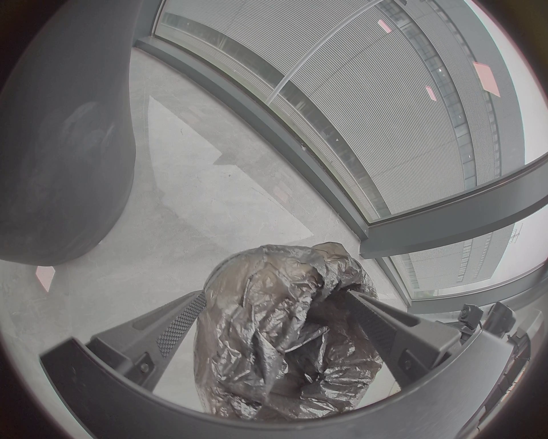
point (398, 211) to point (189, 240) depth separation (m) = 0.293
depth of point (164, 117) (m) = 0.277
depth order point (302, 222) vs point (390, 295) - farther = point (390, 295)
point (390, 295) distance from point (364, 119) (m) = 1.184
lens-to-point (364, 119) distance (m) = 0.362
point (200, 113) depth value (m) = 0.342
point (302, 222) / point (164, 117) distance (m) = 0.500
